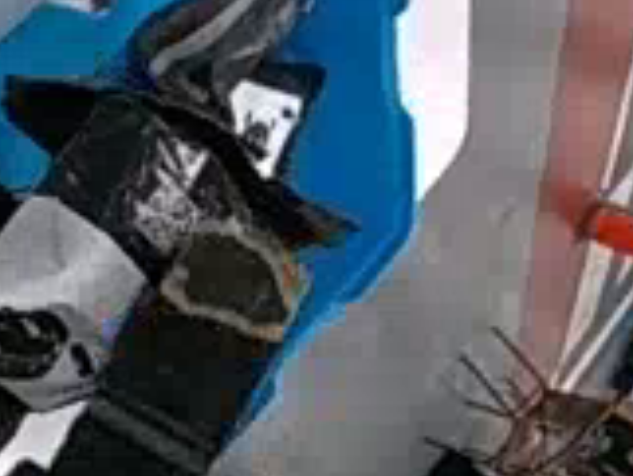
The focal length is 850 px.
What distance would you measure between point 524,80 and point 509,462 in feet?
9.366

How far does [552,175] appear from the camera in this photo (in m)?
4.079

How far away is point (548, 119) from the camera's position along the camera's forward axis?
365.6 cm

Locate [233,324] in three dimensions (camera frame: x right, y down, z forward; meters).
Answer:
(-0.019, 0.020, 0.193)

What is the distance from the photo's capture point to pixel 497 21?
2809 mm

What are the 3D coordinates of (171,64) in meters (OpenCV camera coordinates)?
(-0.063, -0.074, 0.376)

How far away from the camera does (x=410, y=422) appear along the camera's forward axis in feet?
13.576

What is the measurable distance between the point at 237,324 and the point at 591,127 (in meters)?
4.256

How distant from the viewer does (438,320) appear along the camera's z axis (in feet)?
12.414

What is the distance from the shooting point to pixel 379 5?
466 millimetres

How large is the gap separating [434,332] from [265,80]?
11.189 ft

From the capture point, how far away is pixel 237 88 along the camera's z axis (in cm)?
45.3

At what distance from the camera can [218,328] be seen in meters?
0.192

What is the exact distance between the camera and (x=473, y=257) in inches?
147.30

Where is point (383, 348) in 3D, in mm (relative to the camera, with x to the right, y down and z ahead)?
(265, 445, 3388)

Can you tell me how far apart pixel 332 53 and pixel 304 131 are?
7.5cm
